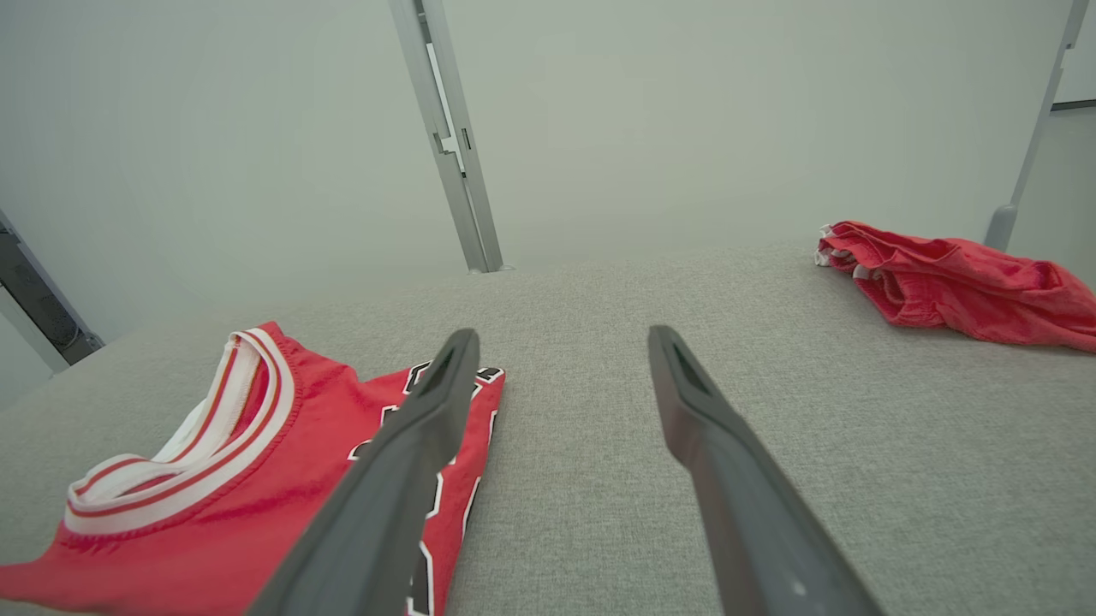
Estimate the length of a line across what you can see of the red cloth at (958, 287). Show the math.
Physical span: about 5.9 cm
Edges: (951, 328), (967, 240)
Span in pixels = sqrt((967 - 951)^2 + (328 - 240)^2) = 89 px
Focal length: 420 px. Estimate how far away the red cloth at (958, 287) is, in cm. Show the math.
Depth = focal length * physical span / span in pixels = 420 * 5.9 / 89 = 27.8 cm
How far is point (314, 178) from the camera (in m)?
0.789
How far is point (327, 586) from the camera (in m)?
0.053
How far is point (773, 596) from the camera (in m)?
0.053
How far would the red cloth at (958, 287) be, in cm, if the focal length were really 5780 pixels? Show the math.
Depth = focal length * physical span / span in pixels = 5780 * 5.9 / 89 = 383.2 cm
